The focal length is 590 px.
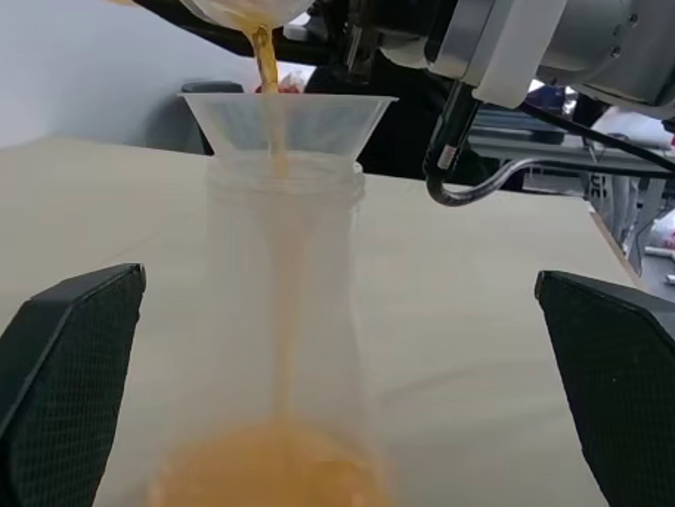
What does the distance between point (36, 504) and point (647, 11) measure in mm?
256

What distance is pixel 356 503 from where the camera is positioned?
222 mm

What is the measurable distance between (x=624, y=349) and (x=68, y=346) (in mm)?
70

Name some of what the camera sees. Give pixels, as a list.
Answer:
- bottle (275,383)

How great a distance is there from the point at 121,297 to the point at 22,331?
21mm

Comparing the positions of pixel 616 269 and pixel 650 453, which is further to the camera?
pixel 616 269

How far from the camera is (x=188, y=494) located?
21.4 cm

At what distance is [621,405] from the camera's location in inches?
3.08

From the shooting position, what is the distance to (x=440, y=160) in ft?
0.739

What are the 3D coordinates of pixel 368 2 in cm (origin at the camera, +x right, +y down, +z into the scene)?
(1.0, -8.0, 18.5)

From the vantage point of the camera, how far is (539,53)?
0.191 m

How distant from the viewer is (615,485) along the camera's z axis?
0.261 feet

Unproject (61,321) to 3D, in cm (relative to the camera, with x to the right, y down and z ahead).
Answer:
(-3.4, 0.8, 6.9)

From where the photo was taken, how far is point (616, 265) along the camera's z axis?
0.540 metres

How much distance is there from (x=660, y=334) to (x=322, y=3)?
0.169 meters

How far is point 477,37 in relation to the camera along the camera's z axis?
0.193 metres

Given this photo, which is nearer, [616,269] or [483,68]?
[483,68]

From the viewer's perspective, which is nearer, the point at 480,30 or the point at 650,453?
the point at 650,453
